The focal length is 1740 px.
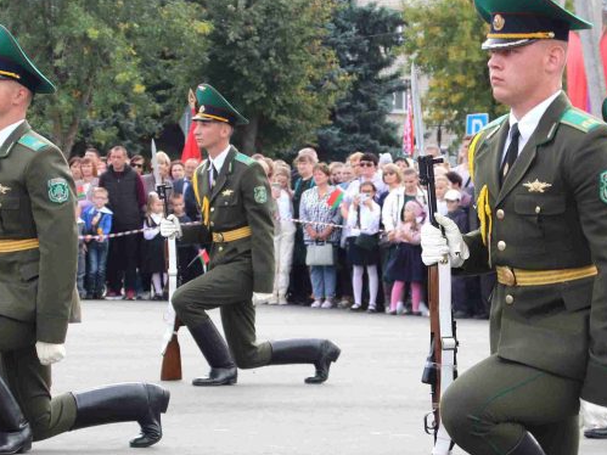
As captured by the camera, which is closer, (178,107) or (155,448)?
(155,448)

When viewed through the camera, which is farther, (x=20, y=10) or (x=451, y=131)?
(x=451, y=131)

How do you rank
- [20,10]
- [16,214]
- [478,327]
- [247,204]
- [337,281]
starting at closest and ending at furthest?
1. [16,214]
2. [247,204]
3. [478,327]
4. [337,281]
5. [20,10]

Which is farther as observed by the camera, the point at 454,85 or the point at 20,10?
the point at 454,85

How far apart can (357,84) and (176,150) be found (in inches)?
244

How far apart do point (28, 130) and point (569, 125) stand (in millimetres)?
3616

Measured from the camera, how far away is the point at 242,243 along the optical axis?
12353 mm

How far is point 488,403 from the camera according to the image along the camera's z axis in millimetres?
5735

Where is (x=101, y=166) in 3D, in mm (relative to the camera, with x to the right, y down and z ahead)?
(-2941, -895, 25303)

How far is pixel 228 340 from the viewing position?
41.3ft

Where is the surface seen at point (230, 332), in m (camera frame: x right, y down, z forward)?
(-0.52, 0.76, 12.47)

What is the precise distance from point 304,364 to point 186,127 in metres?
14.5

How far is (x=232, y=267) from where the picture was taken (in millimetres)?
12274

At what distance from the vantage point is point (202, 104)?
12417 mm

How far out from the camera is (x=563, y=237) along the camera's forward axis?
5871 mm

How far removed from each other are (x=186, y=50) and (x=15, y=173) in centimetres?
3497

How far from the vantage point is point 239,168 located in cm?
1232

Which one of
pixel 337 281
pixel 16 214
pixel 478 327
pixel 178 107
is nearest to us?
pixel 16 214

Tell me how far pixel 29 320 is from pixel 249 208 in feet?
13.1

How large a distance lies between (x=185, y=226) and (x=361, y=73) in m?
39.9

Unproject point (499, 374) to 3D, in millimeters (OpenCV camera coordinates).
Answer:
(658, 493, 5825)

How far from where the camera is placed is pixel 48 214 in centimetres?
840

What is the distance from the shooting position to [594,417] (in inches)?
245
